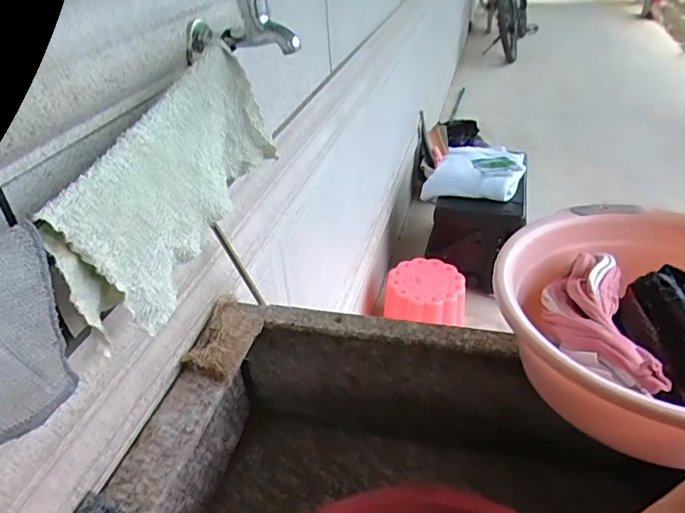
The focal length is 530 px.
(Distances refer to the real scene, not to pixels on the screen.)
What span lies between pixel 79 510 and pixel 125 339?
151mm

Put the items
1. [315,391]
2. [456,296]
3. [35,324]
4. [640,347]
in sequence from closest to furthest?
[35,324]
[640,347]
[315,391]
[456,296]

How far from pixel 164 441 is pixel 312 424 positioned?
27.7 centimetres

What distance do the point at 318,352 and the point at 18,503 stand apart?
375 mm

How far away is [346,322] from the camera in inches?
26.25

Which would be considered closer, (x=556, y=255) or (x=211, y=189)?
(x=211, y=189)

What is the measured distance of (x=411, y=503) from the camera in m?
0.566

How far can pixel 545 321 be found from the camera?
57.3 cm

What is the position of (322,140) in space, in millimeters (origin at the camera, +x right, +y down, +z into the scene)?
(-39, -229, 1041)

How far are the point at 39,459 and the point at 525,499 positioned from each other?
59.8cm

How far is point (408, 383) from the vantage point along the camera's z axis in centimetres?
69.9

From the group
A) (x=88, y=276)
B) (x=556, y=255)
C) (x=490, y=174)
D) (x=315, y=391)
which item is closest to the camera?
(x=88, y=276)

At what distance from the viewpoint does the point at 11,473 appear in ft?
1.273

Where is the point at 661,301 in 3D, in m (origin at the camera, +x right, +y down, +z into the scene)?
(0.316, 0.045, 0.524)

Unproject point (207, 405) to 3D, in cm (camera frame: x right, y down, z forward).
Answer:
(-14.8, 16.3, 57.9)

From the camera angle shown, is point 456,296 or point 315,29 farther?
point 456,296

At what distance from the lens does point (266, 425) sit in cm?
77.7

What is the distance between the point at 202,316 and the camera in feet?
2.143

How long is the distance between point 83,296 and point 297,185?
585 mm

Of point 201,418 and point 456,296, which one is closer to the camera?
point 201,418

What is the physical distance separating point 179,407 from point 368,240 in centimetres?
103.9

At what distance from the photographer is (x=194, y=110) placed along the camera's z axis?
0.483 m

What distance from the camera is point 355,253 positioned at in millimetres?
1469
